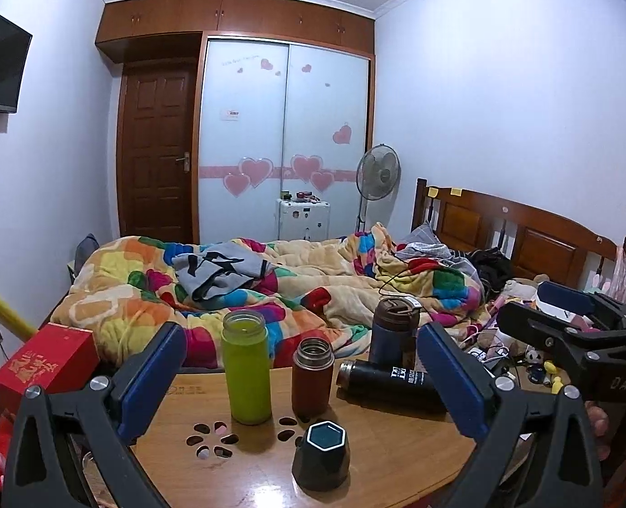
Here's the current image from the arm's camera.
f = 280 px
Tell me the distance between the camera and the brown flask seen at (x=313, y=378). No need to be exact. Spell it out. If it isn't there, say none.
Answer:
Thirty-six centimetres
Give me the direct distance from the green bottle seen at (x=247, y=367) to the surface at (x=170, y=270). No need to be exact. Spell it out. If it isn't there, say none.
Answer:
Eighty-eight centimetres
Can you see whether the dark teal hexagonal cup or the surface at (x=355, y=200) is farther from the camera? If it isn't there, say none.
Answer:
The surface at (x=355, y=200)
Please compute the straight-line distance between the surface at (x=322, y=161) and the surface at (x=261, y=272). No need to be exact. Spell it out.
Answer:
One hundred sixty-four centimetres
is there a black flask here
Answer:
Yes
